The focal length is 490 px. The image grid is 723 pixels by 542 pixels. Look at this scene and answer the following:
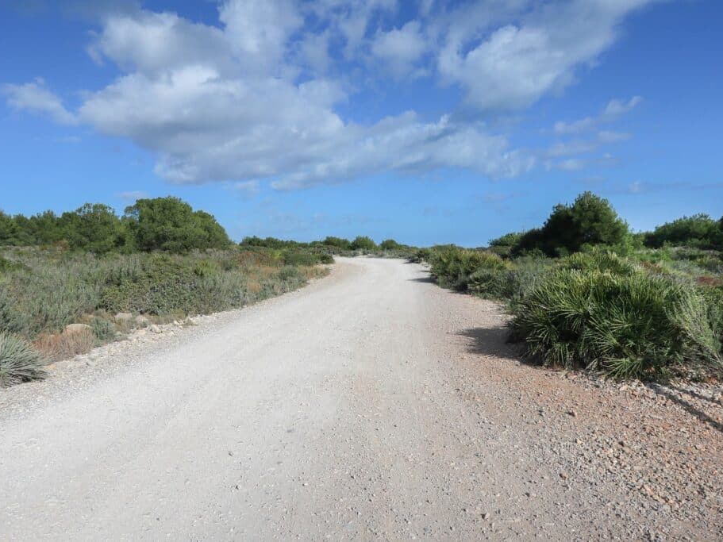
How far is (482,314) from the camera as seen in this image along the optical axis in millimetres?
12194

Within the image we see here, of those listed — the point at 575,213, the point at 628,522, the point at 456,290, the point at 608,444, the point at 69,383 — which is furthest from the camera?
the point at 575,213

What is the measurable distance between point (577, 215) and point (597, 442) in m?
19.9

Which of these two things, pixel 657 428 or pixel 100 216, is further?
pixel 100 216

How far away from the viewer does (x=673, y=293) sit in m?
7.18

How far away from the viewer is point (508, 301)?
13.4 metres

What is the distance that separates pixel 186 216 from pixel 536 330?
98.4ft

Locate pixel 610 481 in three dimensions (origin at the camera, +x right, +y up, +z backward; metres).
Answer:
(1.92, -1.62, -3.84)

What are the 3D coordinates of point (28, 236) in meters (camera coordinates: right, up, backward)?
(-29.90, 3.14, -43.37)

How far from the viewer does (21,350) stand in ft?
22.3

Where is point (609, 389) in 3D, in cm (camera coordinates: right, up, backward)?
(295, -141, -593)

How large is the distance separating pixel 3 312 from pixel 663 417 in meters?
10.2

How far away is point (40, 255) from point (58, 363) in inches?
1004

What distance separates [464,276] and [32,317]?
13519 millimetres

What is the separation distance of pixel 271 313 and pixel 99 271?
23.1ft

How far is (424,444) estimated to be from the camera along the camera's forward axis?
14.8 feet

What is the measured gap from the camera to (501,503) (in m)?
3.52

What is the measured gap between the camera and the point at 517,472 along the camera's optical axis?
398cm

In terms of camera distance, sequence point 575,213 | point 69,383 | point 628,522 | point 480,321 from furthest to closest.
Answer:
1. point 575,213
2. point 480,321
3. point 69,383
4. point 628,522

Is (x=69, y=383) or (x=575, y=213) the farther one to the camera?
(x=575, y=213)

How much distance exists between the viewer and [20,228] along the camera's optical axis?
44.9 metres

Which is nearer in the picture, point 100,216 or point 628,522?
point 628,522

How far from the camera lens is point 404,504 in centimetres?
351
